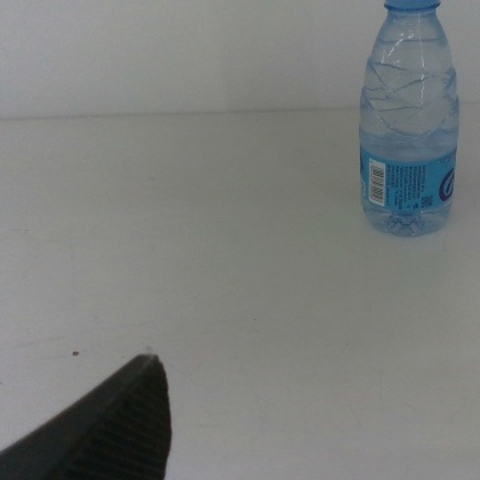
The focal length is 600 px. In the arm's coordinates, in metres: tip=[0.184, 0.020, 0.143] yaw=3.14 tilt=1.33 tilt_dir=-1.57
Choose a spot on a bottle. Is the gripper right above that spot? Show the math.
Bottle: at (410, 102)
Spot straight below the gripper: below the image
Error right in the image ≈ 0.046 m
Error up in the image ≈ 0.268 m
Image right, in the arm's axes = (cos(yaw), sin(yaw)) = (cos(3.14), sin(3.14)) = (-1.000, 0.002)
Image up, in the arm's axes = (-sin(yaw), cos(yaw)) = (-0.002, -1.000)
Move = error right · image right + error up · image up = 0.046 · (-1.000, 0.002) + 0.268 · (-0.002, -1.000) = (-0.047, -0.268) m
Goal = tip + move = (0.184, 0.020) + (-0.047, -0.268) = (0.137, -0.248) m
Distance to move = √((-0.047)² + (-0.268)²) = 0.272 m
Lined up (within 0.02 m)? 0.272 ≥ 0.02, so no
